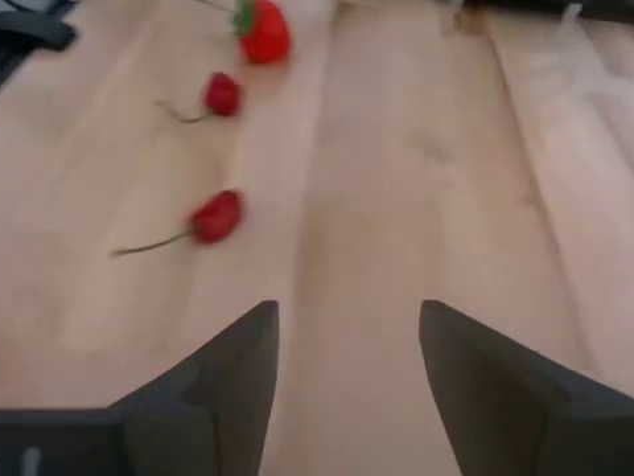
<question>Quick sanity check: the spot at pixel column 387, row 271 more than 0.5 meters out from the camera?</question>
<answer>No.</answer>
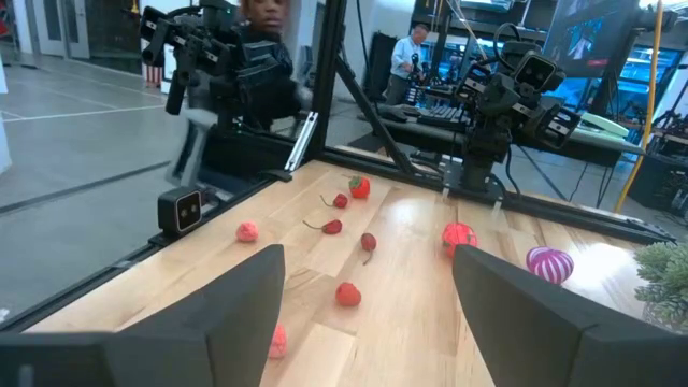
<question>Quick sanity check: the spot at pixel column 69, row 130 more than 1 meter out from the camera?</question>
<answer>Yes.</answer>
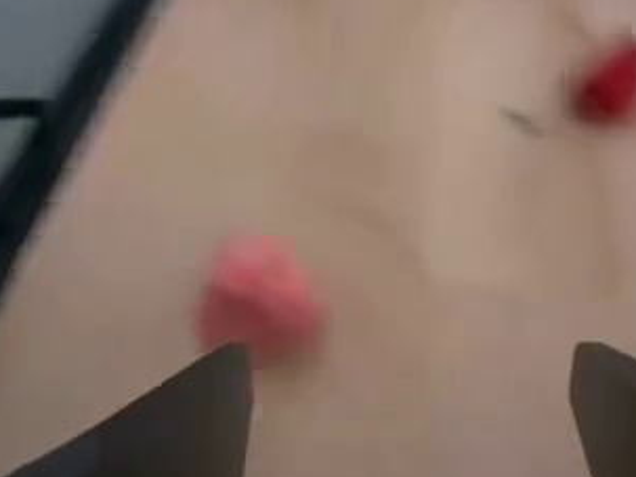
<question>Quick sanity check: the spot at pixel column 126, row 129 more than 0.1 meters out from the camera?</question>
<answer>Yes.</answer>
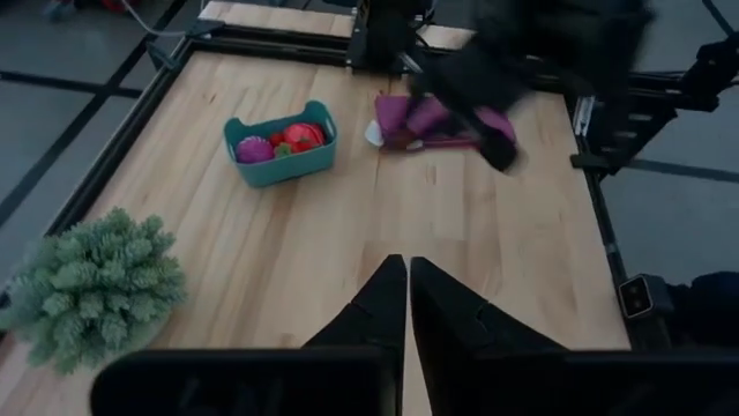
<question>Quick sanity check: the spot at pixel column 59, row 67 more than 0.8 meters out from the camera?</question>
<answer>Yes.</answer>
